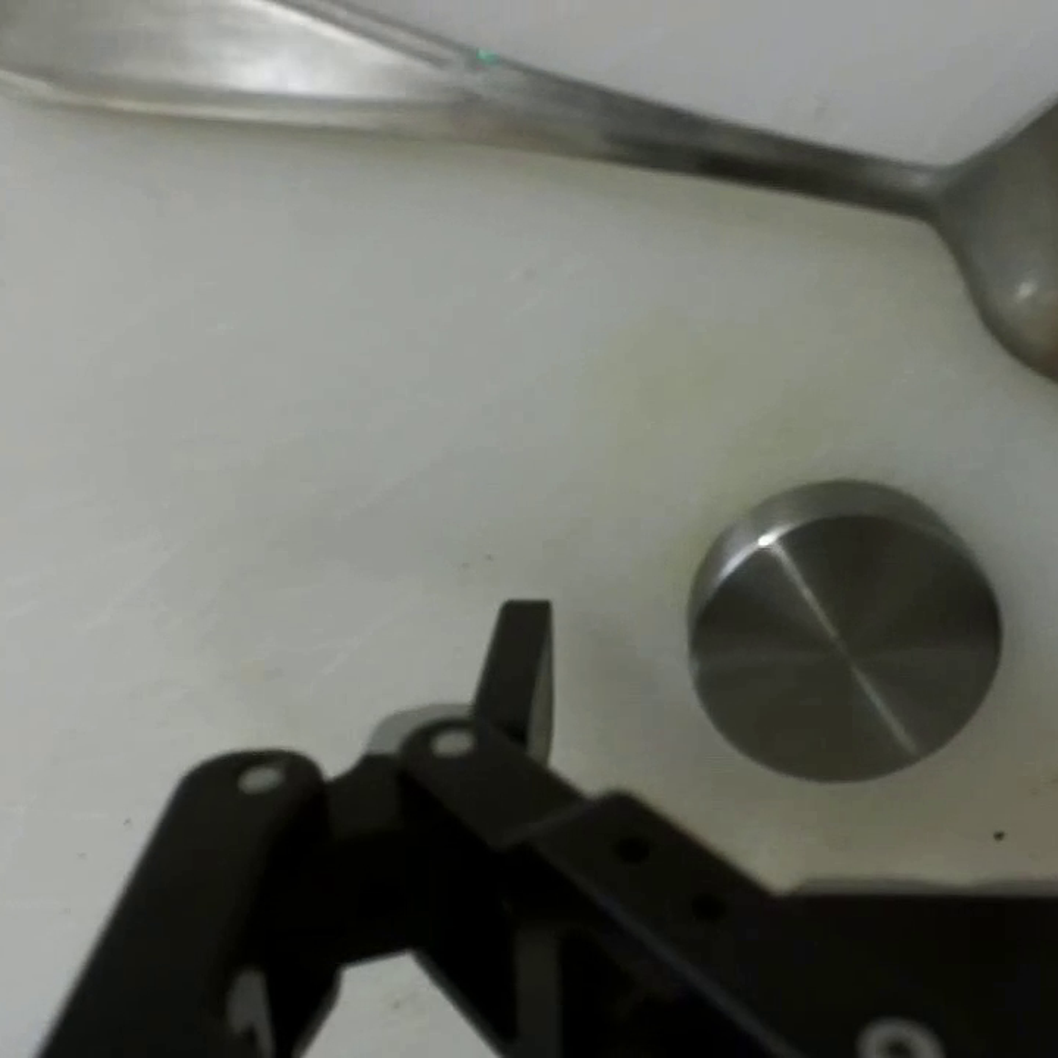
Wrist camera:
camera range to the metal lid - 6.0 inches
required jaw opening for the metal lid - 1.7 inches
